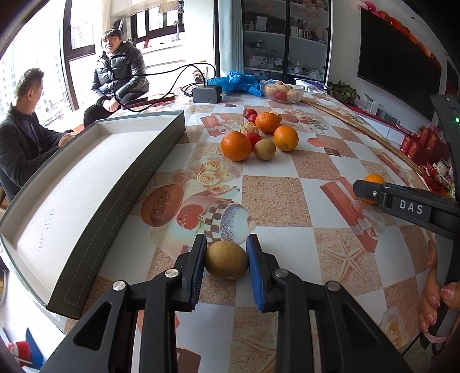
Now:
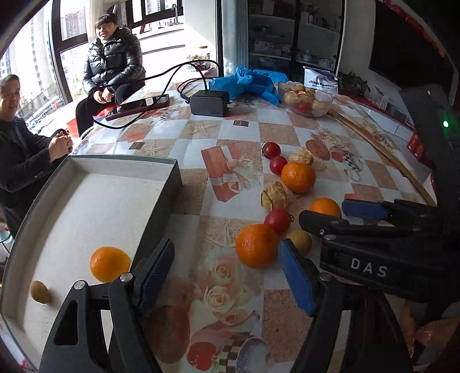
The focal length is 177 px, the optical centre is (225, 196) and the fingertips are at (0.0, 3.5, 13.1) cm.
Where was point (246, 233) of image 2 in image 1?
[227, 136]
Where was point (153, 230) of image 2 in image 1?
[161, 142]
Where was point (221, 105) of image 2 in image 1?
[216, 94]
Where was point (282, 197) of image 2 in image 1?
[254, 128]
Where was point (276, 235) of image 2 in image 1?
[250, 142]
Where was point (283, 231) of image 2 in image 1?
[255, 144]
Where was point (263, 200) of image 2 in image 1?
[241, 130]
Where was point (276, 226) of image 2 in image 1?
[250, 138]
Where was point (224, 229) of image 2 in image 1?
[214, 147]
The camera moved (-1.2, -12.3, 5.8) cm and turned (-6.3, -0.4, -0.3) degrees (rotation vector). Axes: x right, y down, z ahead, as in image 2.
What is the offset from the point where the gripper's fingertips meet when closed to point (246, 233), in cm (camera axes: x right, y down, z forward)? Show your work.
Match in image 1: (227, 136)
Lens distortion: small
Without the rotation = (227, 136) rotated by (6.3, 0.4, 0.3) degrees = (229, 113)
Disparity in y = 113 − 233 = -120 px
Pixels from centre = 113 − 196 = -83 px
Depth = (focal length × move down − pixels from centre × move ahead) / disparity = (177 × (-12.3) − (-83) × 5.8) / (-120) = (-2177.1 − (-481.4)) / (-120) = -1695.7 / (-120) = 14.1 cm
Right of the camera = (x − centre x) × depth / focal length = (246 − 225) × 14.1 / 177 = 1.7 cm
Down from the camera = (y − centre y) × depth / focal length = (233 − 196) × 14.1 / 177 = 2.9 cm
Offset = (right, down, depth) − fingertips = (1.7, 2.9, 14.1) − (0.0, 3.5, 13.1) = (1.7, -0.6, 1.0) cm
If I closed now, would that point be between the fingertips? maybe
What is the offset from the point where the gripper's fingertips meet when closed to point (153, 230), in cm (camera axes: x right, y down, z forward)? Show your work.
Match in image 1: (161, 142)
Lens distortion: too large to triangulate
Estimated depth ≈ 14.3 cm
Right of the camera ≈ -6.3 cm
Down from the camera ≈ 2.9 cm
Offset = (right, down, depth) − fingertips = (-6.3, 2.9, 14.3) − (0.0, 3.5, 13.1) = (-6.3, -0.6, 1.2) cm
If I closed now, would that point be between the fingertips? no
